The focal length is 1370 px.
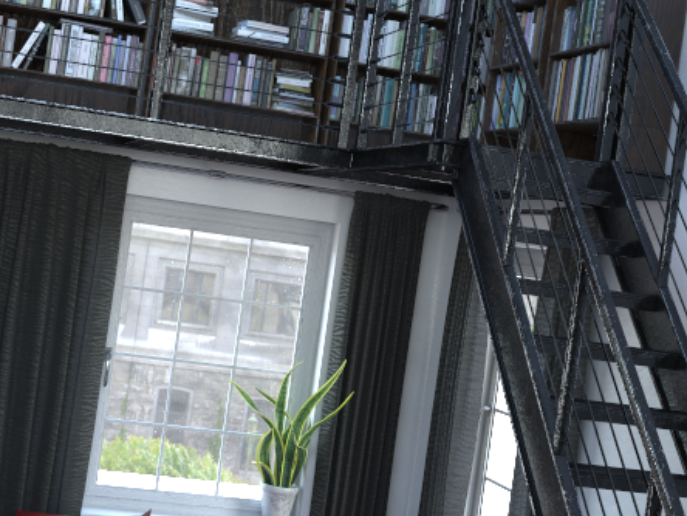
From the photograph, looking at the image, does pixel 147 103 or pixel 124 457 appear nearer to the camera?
pixel 147 103

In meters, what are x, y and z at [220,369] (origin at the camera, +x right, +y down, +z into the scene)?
(-0.64, 0.58, 7.10)

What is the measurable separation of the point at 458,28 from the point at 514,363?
4.39 ft

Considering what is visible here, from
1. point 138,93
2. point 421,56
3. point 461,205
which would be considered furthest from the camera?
point 421,56

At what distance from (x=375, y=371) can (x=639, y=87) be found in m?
2.33

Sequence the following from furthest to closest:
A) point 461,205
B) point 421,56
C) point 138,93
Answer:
point 421,56, point 138,93, point 461,205

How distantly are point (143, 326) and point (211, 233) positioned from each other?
59 centimetres

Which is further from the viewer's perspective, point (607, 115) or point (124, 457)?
point (124, 457)

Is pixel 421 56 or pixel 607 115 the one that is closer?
pixel 607 115

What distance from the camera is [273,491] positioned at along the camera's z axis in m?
7.00

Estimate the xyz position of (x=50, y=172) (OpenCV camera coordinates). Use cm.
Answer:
(-142, -41, 656)

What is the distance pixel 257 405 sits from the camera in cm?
717

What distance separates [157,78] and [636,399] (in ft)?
9.66

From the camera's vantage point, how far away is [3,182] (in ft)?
21.4

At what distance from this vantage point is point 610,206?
508cm

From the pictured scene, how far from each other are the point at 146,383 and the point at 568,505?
11.5ft

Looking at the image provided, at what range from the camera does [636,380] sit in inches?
145

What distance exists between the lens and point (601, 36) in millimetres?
5481

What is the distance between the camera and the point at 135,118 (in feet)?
19.1

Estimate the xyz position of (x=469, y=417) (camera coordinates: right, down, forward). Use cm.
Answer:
(60, 76, 668)

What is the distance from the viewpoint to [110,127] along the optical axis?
229 inches

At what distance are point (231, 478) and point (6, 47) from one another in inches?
98.2

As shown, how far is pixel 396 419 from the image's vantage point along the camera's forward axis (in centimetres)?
714
